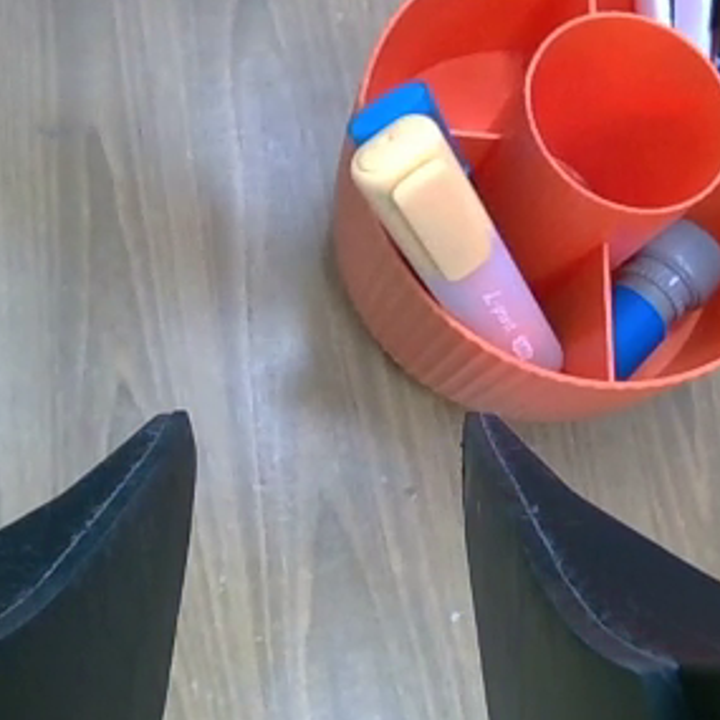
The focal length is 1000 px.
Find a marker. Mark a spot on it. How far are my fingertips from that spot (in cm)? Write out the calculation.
Where the fingertips would meet: pixel (324, 437), depth ≈ 14.9 cm
Marker: pixel (413, 180), depth ≈ 23.1 cm
Forward = object depth − fingertip depth = 23.1 − 14.9 = 8.2 cm
Right of the fingertips ≈ 1.7 cm
Down from the fingertips ≈ -4.9 cm
Distance = √(forward² + right² + down²) = √(8.2² + 1.7² + (-4.9)²) = 9.7 cm
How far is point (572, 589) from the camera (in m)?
0.082
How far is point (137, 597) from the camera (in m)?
0.112
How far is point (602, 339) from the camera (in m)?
0.285
